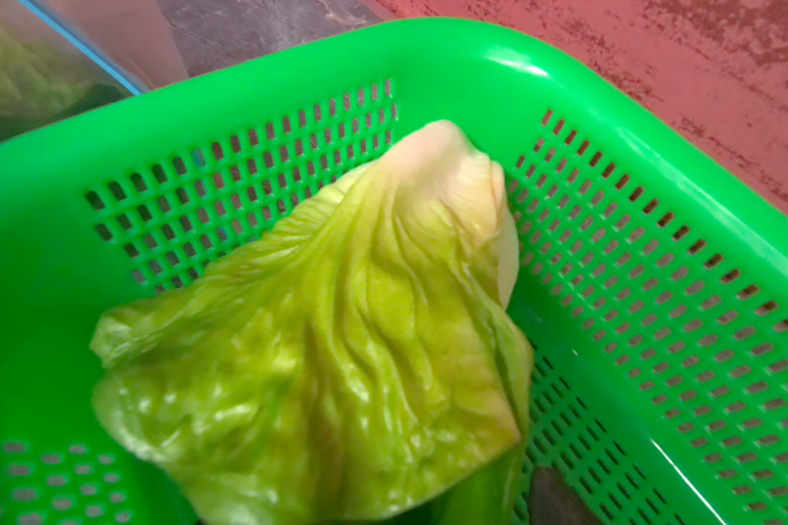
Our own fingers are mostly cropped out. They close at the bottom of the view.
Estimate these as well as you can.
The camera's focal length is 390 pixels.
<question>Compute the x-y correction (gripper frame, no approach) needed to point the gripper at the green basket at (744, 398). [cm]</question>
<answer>right 14.0 centimetres, then down 2.3 centimetres</answer>
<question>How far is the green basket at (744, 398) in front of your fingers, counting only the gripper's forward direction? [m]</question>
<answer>0.057 metres</answer>
